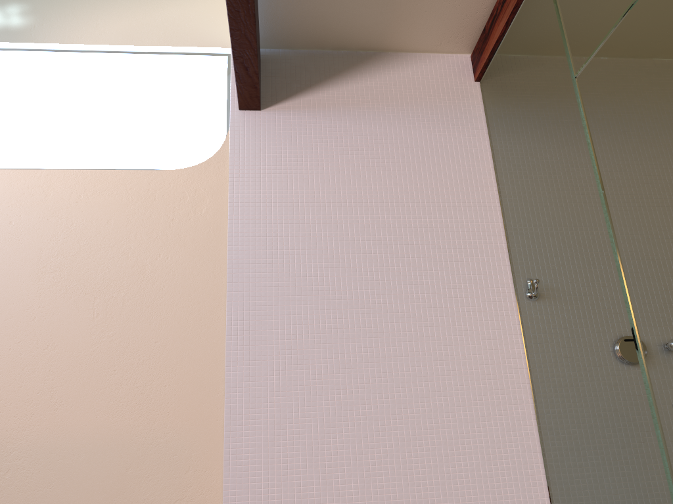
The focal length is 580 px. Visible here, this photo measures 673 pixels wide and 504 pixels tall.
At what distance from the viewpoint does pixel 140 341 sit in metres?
2.00

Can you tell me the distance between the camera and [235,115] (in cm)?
238

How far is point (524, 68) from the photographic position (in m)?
2.09

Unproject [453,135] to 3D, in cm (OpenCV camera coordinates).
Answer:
(49, -58, 243)

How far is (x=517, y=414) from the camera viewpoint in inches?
80.2

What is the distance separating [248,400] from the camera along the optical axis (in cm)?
197

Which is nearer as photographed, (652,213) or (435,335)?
(652,213)

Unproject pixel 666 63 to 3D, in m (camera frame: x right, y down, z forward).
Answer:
(0.75, -0.48, 1.33)

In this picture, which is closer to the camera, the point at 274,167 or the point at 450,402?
the point at 450,402

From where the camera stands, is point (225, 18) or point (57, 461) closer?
point (57, 461)

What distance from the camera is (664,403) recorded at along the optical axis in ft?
4.44

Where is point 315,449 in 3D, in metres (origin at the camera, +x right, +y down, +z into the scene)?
(-0.07, 0.58, 1.94)

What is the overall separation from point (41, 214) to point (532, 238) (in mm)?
1767

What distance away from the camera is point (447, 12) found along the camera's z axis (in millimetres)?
2374

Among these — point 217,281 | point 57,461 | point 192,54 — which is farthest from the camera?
point 192,54

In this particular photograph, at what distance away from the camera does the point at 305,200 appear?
7.38 ft

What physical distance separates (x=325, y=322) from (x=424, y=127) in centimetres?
95

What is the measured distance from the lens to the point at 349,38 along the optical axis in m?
2.49

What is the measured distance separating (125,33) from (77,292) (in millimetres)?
1189

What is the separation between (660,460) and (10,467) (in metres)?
1.86

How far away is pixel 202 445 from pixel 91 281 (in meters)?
0.70

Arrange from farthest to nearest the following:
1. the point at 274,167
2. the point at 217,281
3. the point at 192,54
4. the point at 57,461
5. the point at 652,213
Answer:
1. the point at 192,54
2. the point at 274,167
3. the point at 217,281
4. the point at 57,461
5. the point at 652,213

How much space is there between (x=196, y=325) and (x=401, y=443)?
82cm
